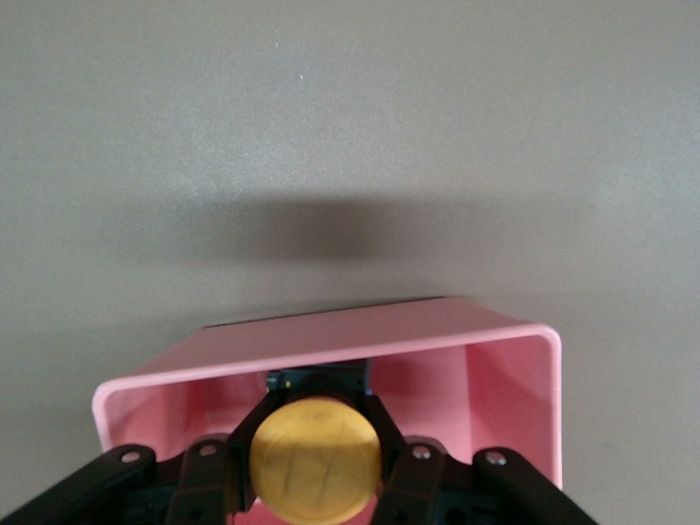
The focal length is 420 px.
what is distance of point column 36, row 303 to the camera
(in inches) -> approximately 7.4 inches
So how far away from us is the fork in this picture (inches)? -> This photo doesn't show any fork.
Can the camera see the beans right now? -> no
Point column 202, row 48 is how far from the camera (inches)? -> approximately 7.0 inches
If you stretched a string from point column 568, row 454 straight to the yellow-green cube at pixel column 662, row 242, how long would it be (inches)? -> I'd need a view that shows the yellow-green cube, and this one doesn't.
